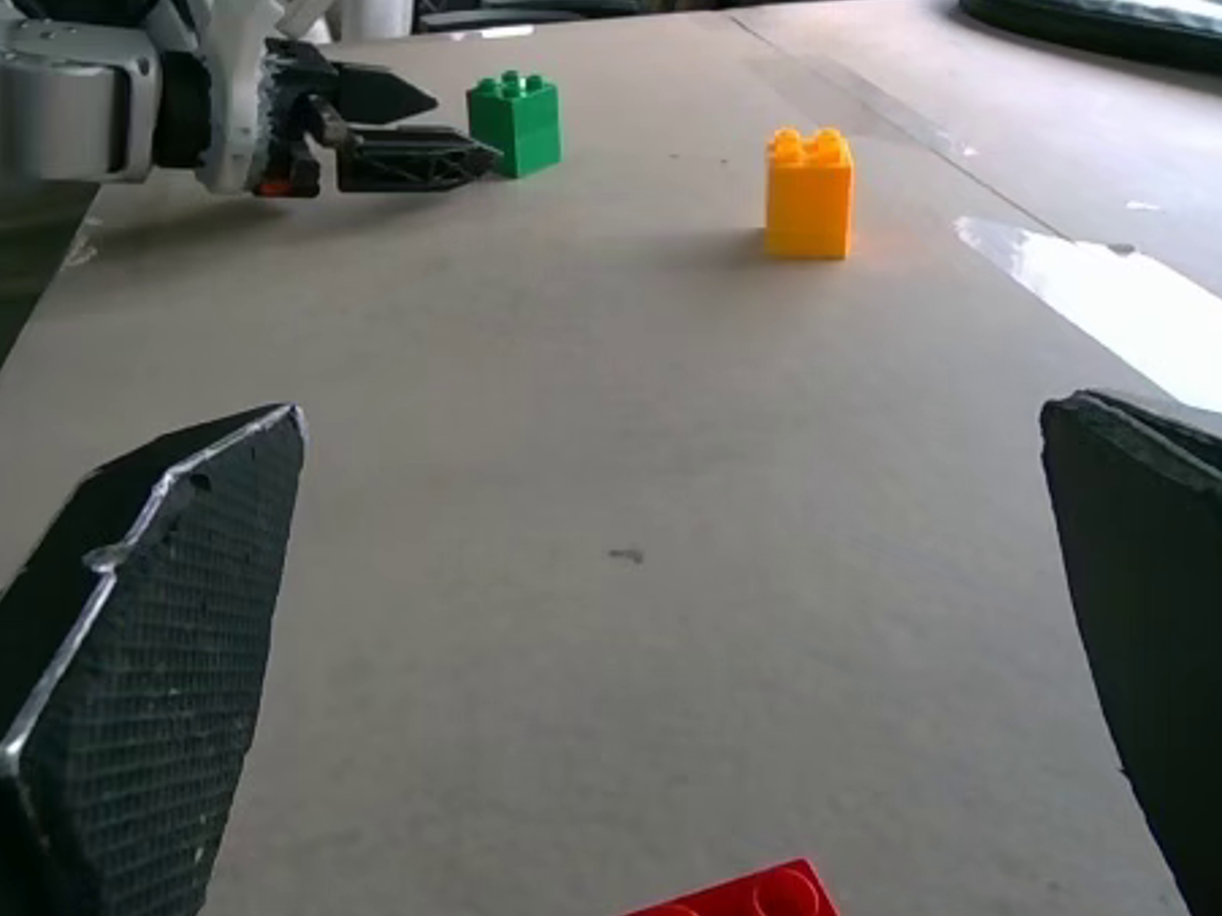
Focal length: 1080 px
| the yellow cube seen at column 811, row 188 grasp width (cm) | 3.0 |
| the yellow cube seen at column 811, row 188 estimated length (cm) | 4.7 |
